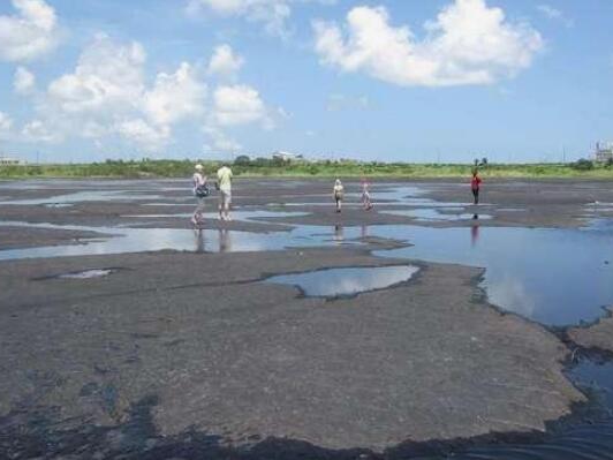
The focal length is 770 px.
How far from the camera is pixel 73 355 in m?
9.37

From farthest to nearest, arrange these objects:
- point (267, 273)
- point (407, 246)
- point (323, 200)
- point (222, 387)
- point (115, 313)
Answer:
point (323, 200) > point (407, 246) > point (267, 273) > point (115, 313) > point (222, 387)

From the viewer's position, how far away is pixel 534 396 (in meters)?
7.95

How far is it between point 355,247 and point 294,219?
1039 centimetres

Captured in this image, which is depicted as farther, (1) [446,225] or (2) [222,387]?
(1) [446,225]

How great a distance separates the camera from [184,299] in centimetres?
1309

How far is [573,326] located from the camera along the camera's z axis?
441 inches

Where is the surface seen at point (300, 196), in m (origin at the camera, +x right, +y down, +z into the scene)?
(-0.42, -2.25, 51.80)

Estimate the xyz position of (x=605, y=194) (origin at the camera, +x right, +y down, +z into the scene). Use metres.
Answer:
(21.75, -2.60, 55.68)

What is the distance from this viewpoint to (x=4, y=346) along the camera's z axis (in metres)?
9.82

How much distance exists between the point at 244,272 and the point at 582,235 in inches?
538

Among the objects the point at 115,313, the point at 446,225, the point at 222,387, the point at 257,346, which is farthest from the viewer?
the point at 446,225

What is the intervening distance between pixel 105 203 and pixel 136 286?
29058mm

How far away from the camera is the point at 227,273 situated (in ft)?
52.5

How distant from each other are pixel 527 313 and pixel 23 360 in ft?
24.7

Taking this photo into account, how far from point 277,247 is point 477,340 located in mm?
11535

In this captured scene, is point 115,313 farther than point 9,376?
Yes

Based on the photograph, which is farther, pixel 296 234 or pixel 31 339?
pixel 296 234

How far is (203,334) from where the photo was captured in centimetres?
1041

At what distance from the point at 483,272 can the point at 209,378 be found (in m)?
9.41

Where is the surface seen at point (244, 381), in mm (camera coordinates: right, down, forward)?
(-663, 1624, 8301)

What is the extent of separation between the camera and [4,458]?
6.37m

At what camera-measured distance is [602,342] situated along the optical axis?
1026cm
